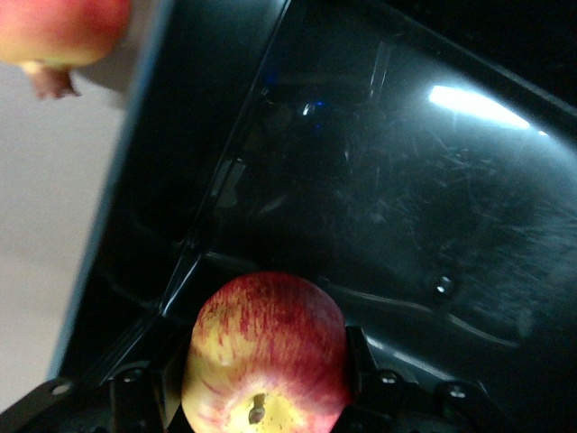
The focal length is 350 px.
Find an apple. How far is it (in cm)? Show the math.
Position in the image: (267, 369)
Opposite edges: (188, 352), (347, 352)
Size in the image = 347 - 188 = 159 px
Physical size ≈ 6.0 cm
Depth = focal length · physical size / size in the image = 350 · 6.0 / 159 = 13.2 cm
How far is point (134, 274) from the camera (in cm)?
15.8
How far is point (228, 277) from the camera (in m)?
0.220
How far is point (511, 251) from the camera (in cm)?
19.6
